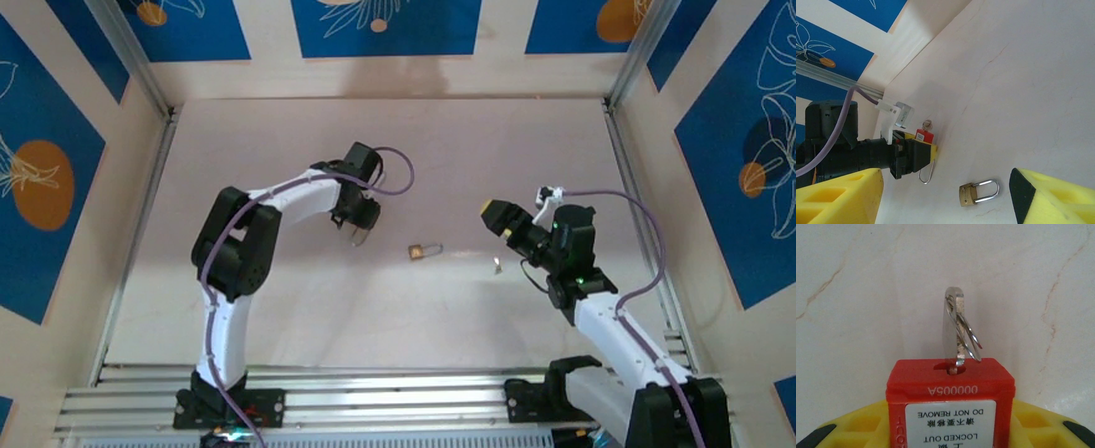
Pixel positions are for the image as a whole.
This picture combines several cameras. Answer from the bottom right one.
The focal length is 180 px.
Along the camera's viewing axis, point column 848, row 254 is 8.8 cm out.
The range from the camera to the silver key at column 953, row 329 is 6.6 cm.
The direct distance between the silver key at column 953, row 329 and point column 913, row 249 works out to 4.7 cm.
